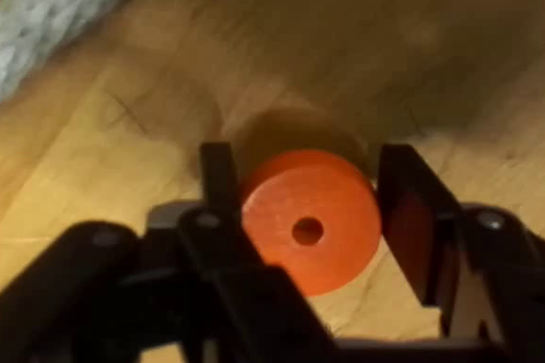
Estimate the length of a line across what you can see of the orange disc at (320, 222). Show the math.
Real size ≈ 3.7 cm
Edge pixels: (261, 163), (365, 268)
Apparent size = √((365 − 261)² + (268 − 163)²) = 148 px
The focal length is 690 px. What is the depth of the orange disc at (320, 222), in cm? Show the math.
Depth = focal length × real size ÷ apparent size = 690 × 3.7 ÷ 148 = 17.2 cm
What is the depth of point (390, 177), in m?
0.160
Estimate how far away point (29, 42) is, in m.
0.149
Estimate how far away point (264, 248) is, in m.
0.169
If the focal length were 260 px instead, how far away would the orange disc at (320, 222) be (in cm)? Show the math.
Depth = focal length × real size ÷ apparent size = 260 × 3.7 ÷ 148 = 6.5 cm
